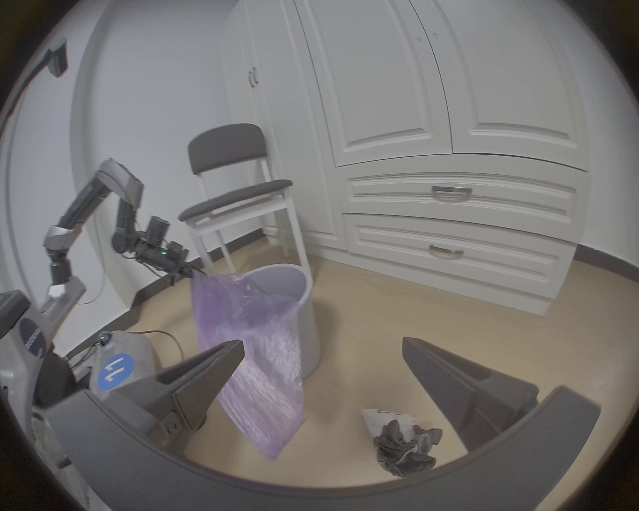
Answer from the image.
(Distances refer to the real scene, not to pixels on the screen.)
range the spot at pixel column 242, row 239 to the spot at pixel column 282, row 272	112.9 cm
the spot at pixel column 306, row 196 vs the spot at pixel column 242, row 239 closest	The spot at pixel column 306, row 196
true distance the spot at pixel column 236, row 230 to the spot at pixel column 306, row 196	84.9 cm
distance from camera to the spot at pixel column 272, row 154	81.5 cm
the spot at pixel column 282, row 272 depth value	44.0 cm
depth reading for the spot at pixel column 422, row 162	39.7 cm
